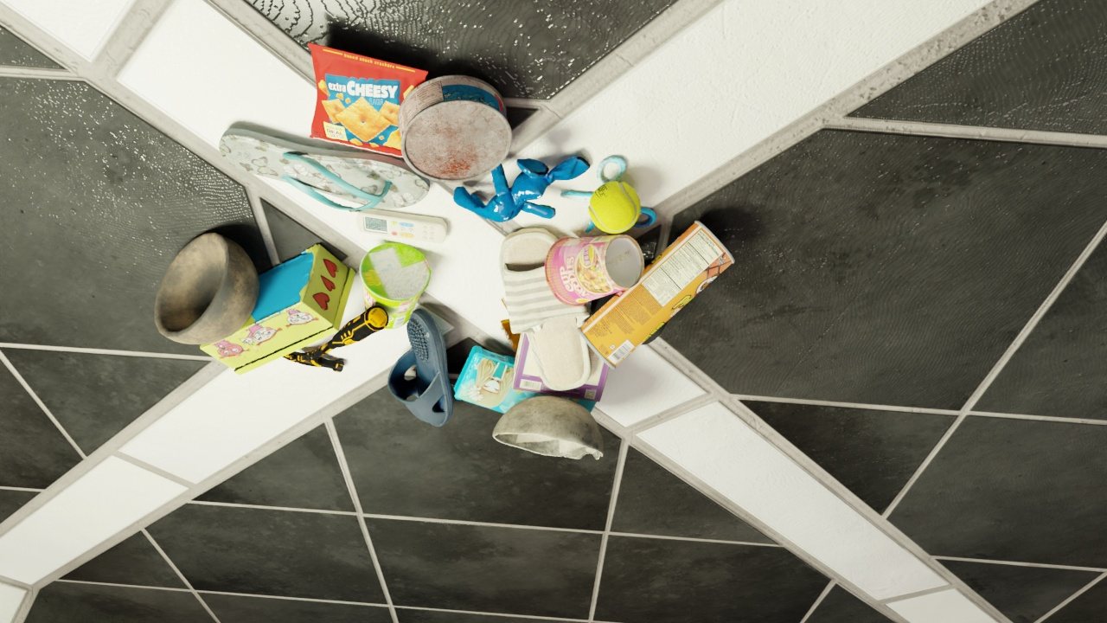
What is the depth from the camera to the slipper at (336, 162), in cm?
102.1
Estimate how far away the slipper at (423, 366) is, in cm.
128.9
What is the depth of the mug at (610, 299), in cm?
114.8
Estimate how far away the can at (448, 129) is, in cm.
93.4
